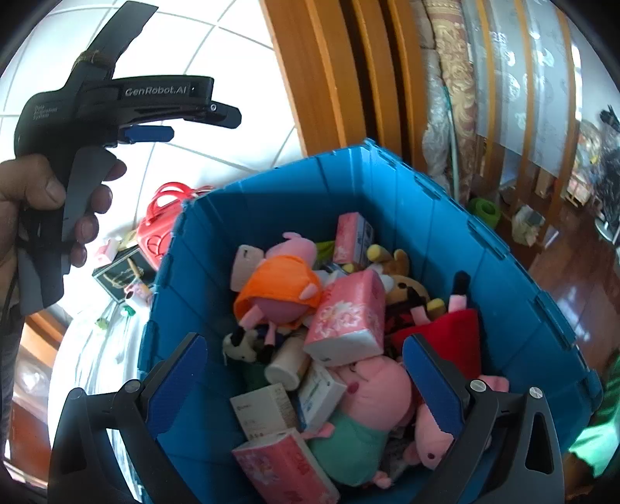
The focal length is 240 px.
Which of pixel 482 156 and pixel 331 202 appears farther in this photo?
pixel 482 156

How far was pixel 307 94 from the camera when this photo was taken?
0.57m

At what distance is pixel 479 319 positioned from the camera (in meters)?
0.23

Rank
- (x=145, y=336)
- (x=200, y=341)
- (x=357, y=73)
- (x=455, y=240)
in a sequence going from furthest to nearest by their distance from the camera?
(x=357, y=73)
(x=455, y=240)
(x=145, y=336)
(x=200, y=341)

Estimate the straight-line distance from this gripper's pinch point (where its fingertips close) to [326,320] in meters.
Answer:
0.15

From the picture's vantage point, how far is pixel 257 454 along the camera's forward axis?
20.2 cm

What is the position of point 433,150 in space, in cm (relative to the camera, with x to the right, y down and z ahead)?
(50.7, -45.4, 77.3)

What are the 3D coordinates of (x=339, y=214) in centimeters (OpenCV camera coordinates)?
(7.7, -11.5, 53.1)

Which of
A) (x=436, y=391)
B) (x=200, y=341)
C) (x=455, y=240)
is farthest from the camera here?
(x=455, y=240)

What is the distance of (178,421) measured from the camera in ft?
0.59

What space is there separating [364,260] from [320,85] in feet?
1.75

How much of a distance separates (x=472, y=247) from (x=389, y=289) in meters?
0.14

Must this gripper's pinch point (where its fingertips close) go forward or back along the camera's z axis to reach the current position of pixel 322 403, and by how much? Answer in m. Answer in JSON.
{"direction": "forward", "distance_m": 0.099}

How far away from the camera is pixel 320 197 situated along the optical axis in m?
0.50

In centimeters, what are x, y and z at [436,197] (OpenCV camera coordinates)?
(17.2, -8.8, 27.2)

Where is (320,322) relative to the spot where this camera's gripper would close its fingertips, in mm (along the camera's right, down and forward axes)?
(17, 32, 149)

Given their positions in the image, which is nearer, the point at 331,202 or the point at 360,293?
the point at 360,293

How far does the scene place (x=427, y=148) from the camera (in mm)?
763

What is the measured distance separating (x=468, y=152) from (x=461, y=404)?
1153 millimetres

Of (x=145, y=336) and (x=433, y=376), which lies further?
(x=145, y=336)

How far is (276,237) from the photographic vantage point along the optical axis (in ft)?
1.75

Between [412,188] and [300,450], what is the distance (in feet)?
1.25

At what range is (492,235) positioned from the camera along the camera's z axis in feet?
0.64

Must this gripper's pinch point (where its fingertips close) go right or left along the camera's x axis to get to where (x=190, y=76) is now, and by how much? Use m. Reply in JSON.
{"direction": "left", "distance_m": 0.064}

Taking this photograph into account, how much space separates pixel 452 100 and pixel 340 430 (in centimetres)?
110.9

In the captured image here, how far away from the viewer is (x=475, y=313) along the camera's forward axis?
0.22 metres

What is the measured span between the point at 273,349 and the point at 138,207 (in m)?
0.74
